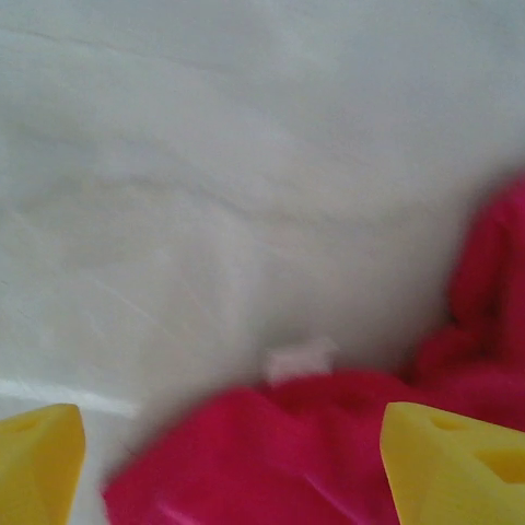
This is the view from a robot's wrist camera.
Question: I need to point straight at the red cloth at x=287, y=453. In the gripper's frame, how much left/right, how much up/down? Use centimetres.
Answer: You'd move 2.5cm to the right and 8.3cm down.

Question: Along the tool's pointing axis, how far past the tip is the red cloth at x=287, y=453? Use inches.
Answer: 2.5in.

